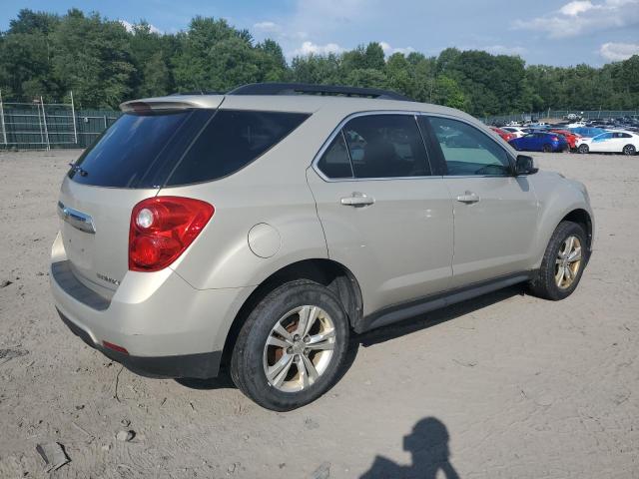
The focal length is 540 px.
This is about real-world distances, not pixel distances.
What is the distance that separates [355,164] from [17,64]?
240 feet

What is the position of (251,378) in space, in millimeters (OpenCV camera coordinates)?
(-384, 782, 3014)

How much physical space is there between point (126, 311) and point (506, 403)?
2316 millimetres

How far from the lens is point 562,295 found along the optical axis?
5199 millimetres

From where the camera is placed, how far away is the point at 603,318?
473cm

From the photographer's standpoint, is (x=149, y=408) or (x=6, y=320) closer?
(x=149, y=408)

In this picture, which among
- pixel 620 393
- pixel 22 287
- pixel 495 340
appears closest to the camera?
pixel 620 393

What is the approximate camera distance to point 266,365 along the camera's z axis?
3.07m

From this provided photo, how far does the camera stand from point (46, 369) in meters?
3.69

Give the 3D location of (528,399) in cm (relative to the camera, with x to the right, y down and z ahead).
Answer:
(131, 101, 337)

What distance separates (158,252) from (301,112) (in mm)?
1265

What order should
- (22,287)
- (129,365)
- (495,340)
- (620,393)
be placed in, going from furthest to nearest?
(22,287) > (495,340) > (620,393) > (129,365)

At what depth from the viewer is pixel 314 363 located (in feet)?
11.1

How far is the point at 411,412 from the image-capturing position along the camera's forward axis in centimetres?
324

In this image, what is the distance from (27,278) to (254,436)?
3751mm

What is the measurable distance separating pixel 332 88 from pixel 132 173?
1.54 metres

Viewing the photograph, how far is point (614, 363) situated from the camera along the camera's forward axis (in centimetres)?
385

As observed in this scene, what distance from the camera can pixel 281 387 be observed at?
3.18m

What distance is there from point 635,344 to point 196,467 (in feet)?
11.2

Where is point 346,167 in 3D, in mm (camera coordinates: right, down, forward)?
(174, -458, 3396)

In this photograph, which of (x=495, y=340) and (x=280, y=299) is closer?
(x=280, y=299)

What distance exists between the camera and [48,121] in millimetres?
29422
